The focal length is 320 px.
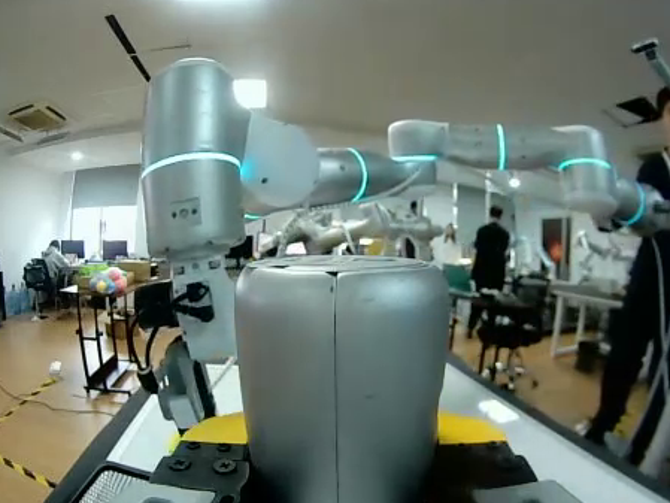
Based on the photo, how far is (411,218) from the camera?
82.93 inches

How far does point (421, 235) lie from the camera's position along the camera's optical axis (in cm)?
205.7

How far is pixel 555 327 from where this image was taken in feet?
8.916

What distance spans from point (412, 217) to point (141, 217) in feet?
14.611

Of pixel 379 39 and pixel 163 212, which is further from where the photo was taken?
pixel 379 39

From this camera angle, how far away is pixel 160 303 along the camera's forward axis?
0.249m

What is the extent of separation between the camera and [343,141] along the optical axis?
4.302 metres

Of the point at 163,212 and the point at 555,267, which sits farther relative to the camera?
the point at 555,267

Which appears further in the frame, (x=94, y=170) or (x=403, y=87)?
(x=94, y=170)

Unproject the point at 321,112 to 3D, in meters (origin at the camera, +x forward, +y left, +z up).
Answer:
(3.474, 0.169, 1.639)

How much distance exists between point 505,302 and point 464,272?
0.549 m

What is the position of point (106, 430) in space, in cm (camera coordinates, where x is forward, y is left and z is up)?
(29.3, 31.6, -23.1)

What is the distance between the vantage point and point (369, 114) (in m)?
3.466

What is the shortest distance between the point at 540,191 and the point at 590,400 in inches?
149.16

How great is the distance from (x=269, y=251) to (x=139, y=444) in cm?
149.5

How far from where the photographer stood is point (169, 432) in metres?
0.328

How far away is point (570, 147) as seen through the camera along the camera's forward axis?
0.494 metres
